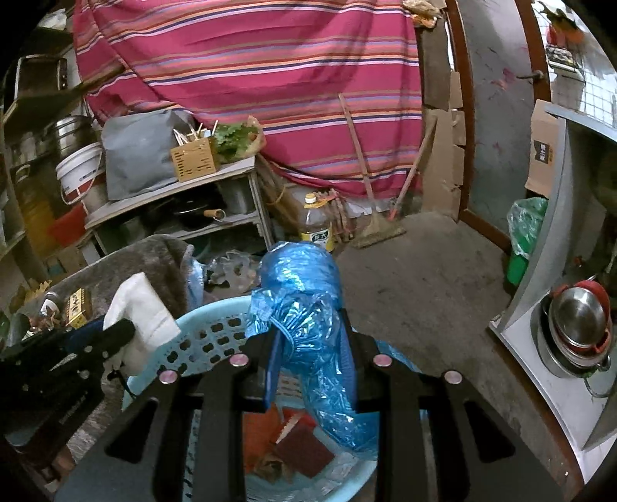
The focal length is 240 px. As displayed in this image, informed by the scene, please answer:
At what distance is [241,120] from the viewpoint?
0.890 metres

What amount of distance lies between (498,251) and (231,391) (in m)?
1.435

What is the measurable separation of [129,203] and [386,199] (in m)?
1.327

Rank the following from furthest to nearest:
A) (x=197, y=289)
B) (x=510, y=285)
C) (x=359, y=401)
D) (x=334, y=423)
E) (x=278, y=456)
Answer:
(x=510, y=285) > (x=197, y=289) > (x=278, y=456) > (x=334, y=423) > (x=359, y=401)

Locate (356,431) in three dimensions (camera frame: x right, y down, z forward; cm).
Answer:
(2.1, 8.0, 8.3)

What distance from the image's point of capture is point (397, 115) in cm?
110.5

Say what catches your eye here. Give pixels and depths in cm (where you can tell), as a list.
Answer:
- metal counter [524, 331]
- crumpled blue plastic bag [304, 293]: 11.3 cm
- napkin [142, 313]: 14.3 cm

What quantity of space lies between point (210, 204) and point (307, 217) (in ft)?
1.438

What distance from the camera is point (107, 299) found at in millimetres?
309

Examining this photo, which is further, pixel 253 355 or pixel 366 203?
pixel 366 203

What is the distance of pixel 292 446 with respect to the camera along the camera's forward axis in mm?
268

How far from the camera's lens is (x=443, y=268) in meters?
1.006

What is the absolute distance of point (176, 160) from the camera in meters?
0.692

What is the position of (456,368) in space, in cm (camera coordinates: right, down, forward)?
(48.6, 38.1, 60.9)

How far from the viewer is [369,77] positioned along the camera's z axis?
3.240ft

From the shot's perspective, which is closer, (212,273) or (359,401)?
(359,401)

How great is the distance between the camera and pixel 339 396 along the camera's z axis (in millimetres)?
92

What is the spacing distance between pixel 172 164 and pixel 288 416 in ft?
2.824
